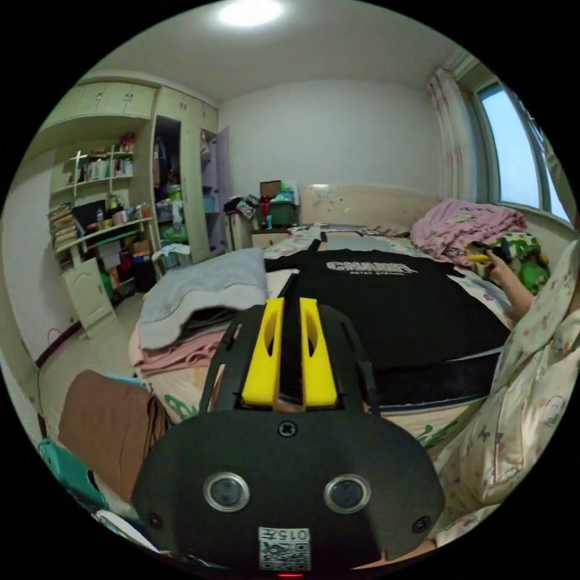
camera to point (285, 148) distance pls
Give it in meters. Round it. 2.2 m, roughly.
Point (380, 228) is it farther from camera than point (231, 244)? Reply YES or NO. NO
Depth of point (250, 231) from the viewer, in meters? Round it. Point (250, 231) sits about 2.5 m away.
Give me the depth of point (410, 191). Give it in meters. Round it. Roughly 1.9 m.
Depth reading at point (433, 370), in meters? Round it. Roughly 0.2 m from the viewpoint.
